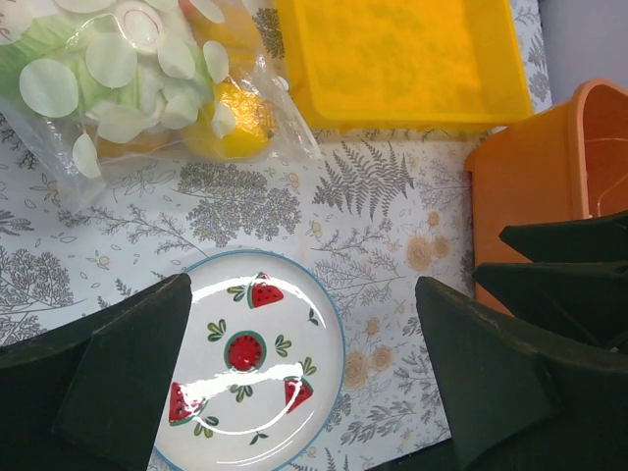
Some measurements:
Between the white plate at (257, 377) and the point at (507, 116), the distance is 18in.
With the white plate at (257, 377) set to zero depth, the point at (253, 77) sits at -2in.
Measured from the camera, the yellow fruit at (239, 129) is 12in away.
